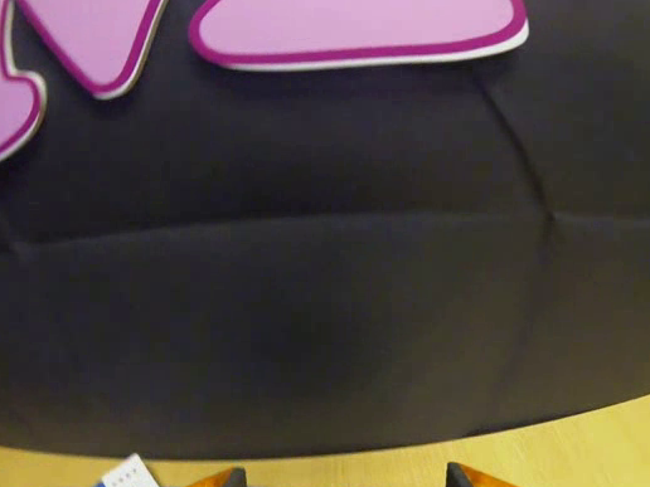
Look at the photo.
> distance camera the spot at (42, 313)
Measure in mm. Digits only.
251
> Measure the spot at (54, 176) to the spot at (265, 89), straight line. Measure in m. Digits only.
0.142
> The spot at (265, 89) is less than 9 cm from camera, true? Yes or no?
no
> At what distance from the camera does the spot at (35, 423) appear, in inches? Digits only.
12.0
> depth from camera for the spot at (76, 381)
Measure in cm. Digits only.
28.1
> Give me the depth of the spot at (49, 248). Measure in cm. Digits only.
23.0
